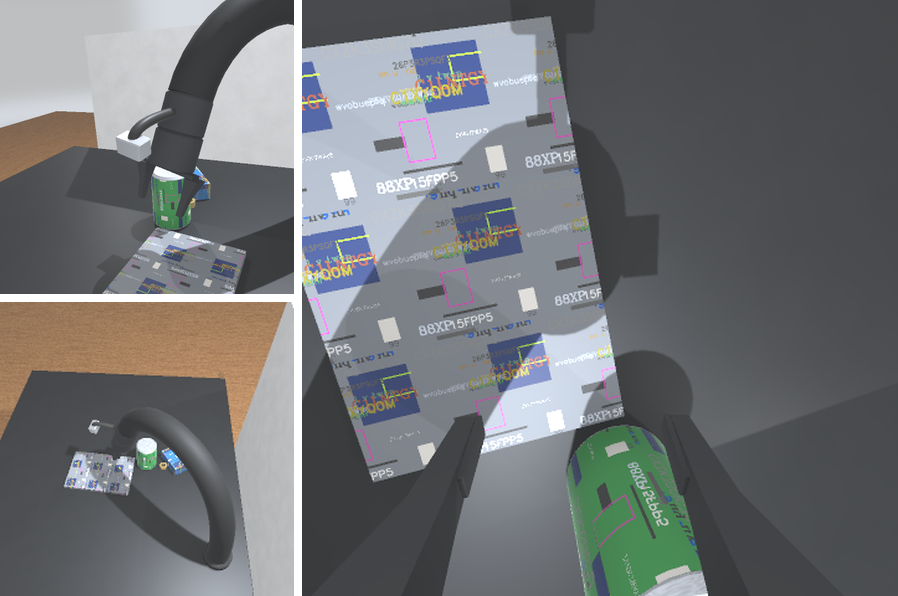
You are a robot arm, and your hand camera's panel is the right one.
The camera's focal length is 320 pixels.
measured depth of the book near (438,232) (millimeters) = 171
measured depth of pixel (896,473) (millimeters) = 289
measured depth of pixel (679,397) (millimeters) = 233
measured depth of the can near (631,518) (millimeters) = 150
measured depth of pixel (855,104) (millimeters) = 228
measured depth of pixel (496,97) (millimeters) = 168
